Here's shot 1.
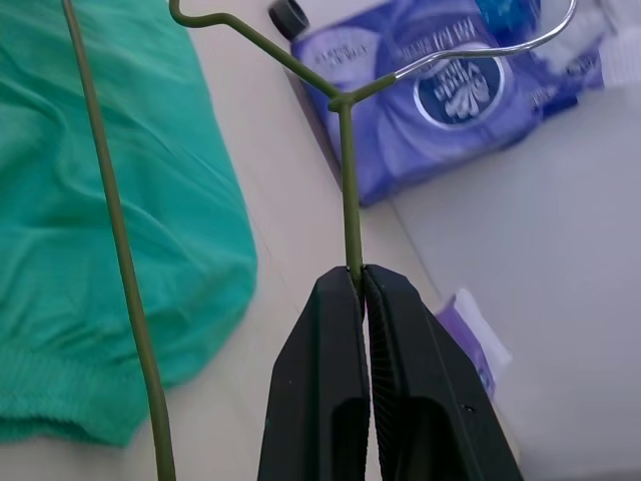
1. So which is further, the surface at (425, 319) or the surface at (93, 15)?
surface at (93, 15)
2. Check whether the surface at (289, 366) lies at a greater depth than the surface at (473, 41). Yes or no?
No
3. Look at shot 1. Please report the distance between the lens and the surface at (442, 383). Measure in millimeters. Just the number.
62
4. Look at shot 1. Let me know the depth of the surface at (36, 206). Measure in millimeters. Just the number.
178
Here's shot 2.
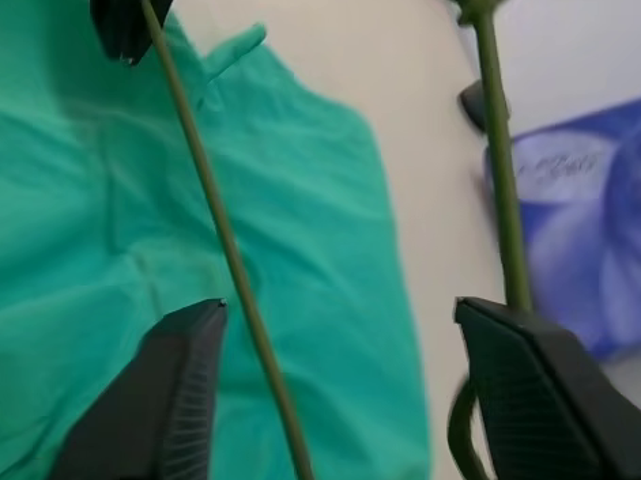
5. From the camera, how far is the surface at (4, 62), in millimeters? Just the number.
206
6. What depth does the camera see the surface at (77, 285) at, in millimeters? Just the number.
187
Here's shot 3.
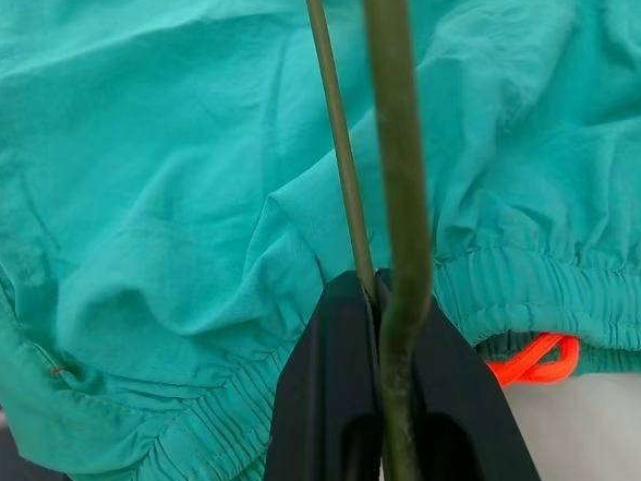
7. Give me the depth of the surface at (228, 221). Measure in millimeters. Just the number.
127
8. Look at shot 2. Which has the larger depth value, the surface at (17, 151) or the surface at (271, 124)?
surface at (271, 124)
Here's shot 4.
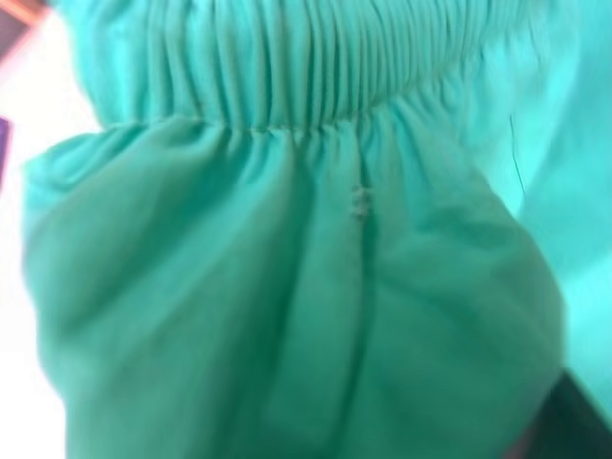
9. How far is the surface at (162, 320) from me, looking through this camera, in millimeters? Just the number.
63
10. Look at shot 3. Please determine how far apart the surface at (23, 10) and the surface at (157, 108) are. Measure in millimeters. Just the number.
70
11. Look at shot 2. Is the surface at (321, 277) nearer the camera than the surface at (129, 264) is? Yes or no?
No
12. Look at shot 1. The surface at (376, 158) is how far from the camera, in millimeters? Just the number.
503
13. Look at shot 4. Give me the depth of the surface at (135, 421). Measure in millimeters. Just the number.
66
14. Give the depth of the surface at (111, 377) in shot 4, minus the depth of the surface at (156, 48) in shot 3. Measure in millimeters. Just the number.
-91
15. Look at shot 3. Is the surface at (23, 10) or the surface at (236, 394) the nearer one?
surface at (236, 394)
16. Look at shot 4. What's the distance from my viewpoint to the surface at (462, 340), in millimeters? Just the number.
63
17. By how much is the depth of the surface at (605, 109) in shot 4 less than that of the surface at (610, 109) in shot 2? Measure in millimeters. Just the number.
430
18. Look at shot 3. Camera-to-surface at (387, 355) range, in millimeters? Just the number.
69
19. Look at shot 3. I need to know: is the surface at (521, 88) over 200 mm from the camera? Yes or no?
No
